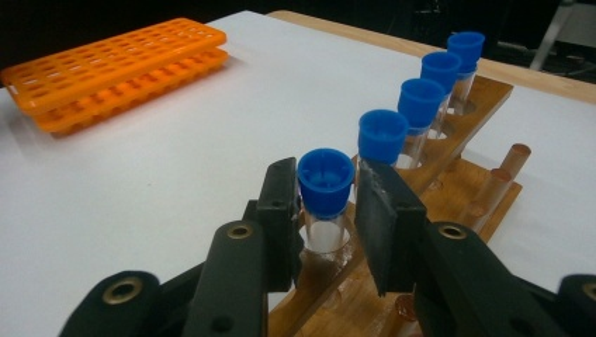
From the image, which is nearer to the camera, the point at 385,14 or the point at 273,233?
the point at 273,233

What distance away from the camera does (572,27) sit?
4.206 ft

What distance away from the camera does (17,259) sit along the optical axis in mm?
221

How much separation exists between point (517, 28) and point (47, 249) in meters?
2.305

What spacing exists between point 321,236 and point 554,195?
0.235 meters

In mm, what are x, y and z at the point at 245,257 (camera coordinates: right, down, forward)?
(-10, 18, 61)

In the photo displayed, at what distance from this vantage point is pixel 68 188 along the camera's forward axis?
272mm

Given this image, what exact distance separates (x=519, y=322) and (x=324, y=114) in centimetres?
30.1

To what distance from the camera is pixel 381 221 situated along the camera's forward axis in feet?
0.249

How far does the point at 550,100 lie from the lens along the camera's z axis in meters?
0.327

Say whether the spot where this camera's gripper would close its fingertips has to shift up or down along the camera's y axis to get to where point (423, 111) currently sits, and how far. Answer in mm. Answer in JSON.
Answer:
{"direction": "up", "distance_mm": 28}

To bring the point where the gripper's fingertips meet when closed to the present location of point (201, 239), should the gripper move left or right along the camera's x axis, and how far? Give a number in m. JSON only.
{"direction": "left", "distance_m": 0.079}

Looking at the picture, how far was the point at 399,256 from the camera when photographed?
0.074m

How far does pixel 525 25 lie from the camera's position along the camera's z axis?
68.44 inches

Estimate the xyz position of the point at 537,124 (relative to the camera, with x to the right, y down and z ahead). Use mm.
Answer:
(237, -43, 299)

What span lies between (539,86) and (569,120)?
111 millimetres

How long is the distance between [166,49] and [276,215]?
38.0 centimetres

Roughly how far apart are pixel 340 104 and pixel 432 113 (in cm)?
23.6

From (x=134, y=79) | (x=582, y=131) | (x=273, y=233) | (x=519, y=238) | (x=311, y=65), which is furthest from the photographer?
(x=311, y=65)

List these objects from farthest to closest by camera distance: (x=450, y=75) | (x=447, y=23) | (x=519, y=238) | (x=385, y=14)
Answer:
(x=447, y=23), (x=385, y=14), (x=519, y=238), (x=450, y=75)

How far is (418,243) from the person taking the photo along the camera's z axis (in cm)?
7.1

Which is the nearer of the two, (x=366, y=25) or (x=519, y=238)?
(x=519, y=238)

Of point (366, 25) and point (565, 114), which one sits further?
point (366, 25)

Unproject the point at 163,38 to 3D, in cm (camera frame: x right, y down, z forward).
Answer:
(-18.1, -17.6, 41.2)

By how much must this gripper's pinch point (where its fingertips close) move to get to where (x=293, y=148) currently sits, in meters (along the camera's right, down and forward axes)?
(-0.013, -0.026, 0.182)

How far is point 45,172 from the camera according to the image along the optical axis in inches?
11.49

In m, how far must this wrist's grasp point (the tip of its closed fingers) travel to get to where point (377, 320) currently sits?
0.095
